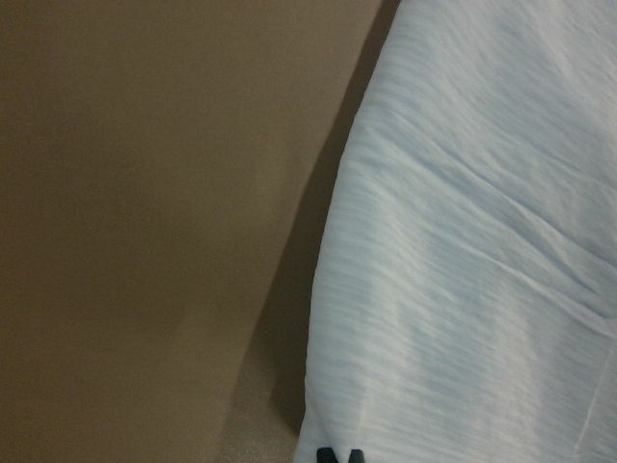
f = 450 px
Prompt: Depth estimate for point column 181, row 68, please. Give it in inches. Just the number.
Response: 6.5

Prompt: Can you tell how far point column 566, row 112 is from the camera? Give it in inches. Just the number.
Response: 8.5

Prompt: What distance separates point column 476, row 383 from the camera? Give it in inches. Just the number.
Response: 8.0

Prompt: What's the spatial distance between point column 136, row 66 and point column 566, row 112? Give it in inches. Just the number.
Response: 7.6

